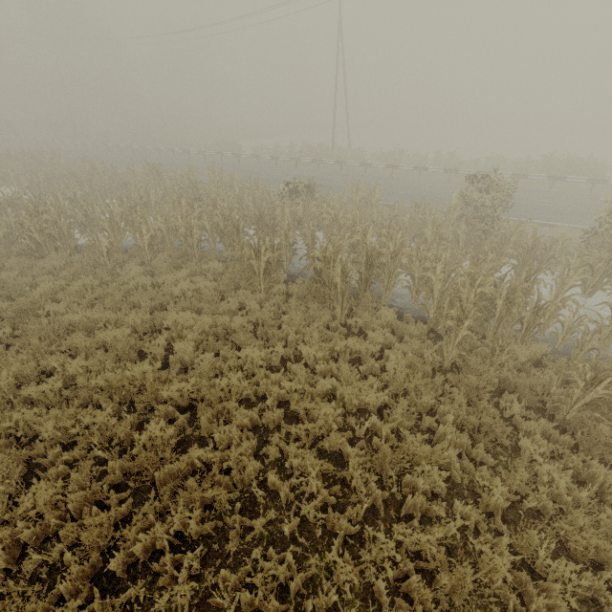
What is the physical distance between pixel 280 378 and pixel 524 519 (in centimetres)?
433

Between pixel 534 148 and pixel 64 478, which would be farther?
pixel 534 148

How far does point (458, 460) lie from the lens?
476 centimetres

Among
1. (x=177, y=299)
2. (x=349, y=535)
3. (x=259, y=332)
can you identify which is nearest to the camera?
(x=349, y=535)

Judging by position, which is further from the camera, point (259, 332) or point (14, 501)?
point (259, 332)

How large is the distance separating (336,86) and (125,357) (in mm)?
29401

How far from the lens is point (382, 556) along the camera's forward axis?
12.1 feet

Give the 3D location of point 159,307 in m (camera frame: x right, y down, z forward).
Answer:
(-3.87, 0.04, 8.07)

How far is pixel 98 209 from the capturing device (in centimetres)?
1332

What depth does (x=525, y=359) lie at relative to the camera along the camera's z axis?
6363mm

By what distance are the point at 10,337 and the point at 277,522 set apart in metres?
7.87

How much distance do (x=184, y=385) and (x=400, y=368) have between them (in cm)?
423

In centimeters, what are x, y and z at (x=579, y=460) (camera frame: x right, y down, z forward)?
(417, 235, 466)

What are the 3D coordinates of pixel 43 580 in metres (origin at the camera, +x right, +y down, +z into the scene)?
(-3.22, 3.38, 3.76)

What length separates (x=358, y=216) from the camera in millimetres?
11094

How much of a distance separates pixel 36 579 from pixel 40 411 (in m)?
2.53

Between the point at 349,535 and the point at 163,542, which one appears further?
the point at 349,535

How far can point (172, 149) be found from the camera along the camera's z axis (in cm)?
3039

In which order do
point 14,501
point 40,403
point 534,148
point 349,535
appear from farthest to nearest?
point 534,148 → point 40,403 → point 14,501 → point 349,535

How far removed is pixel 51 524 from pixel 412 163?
27.6m

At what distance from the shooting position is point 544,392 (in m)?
6.06
